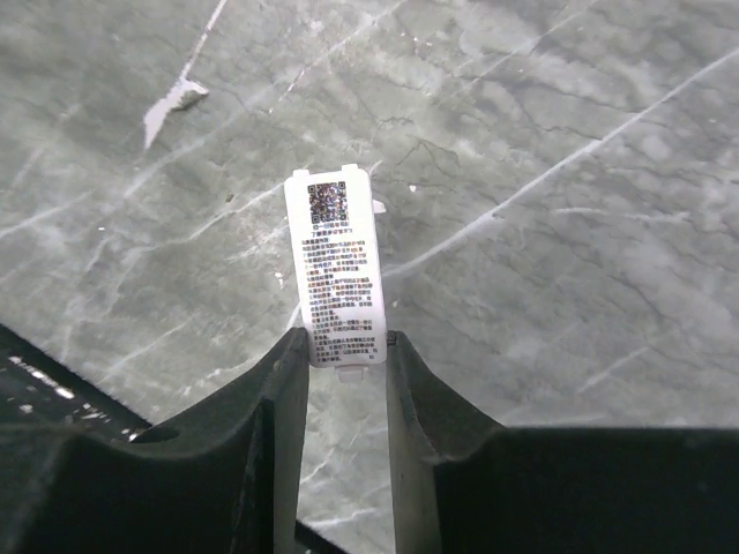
Estimate how far from the lens the white printed cover at pixel <335, 266> is. Report lengths in centimeters. Format: JSON
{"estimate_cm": 14.0}
what depth is the surface at <269, 405> at
Report lengths in centimeters. Format: JSON
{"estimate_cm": 8.8}
Give the 3D distance separating the surface at <640, 51> and the white printed cover at pixel <335, 266>. Report lengths in centimeters. Format: JSON
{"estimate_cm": 12.4}
